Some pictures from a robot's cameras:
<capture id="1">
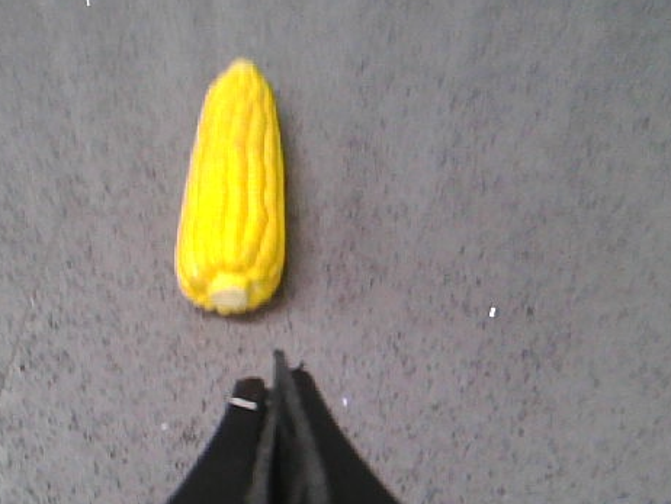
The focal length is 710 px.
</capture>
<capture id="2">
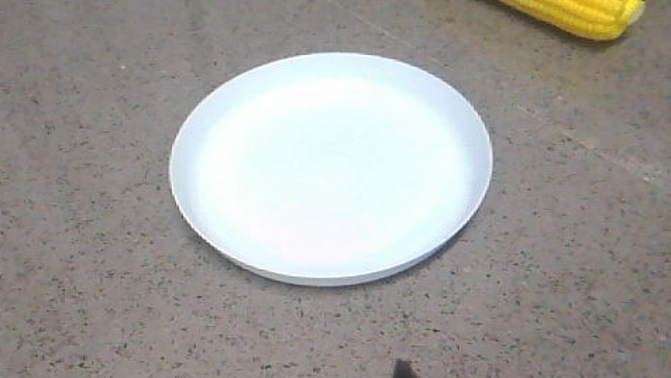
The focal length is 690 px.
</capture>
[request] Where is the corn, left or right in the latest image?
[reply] Right.
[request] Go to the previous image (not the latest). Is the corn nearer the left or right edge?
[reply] Left.
